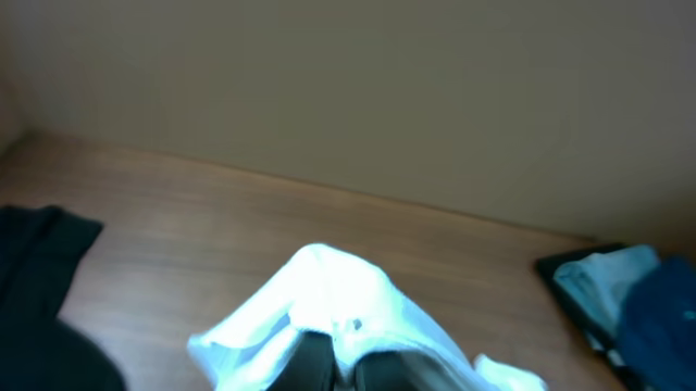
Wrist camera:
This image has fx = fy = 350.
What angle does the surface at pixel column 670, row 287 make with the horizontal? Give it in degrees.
about 56°
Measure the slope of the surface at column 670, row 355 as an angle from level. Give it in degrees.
about 32°
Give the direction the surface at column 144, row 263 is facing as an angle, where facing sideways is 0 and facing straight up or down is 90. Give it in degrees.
about 90°
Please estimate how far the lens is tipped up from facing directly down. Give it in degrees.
about 42°
